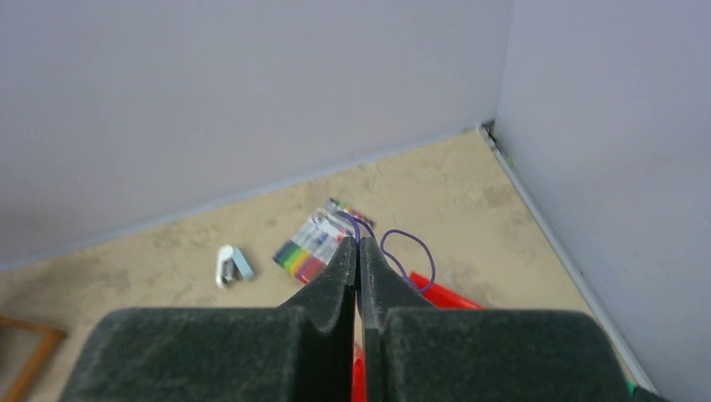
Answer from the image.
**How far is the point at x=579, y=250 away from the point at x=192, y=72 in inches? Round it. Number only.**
23

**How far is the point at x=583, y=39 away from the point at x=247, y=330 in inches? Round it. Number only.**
19

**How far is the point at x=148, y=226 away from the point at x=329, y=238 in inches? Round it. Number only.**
14

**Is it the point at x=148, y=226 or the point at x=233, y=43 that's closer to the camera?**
point at x=233, y=43

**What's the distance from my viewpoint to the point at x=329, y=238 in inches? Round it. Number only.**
23

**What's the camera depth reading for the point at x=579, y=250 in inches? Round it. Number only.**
20

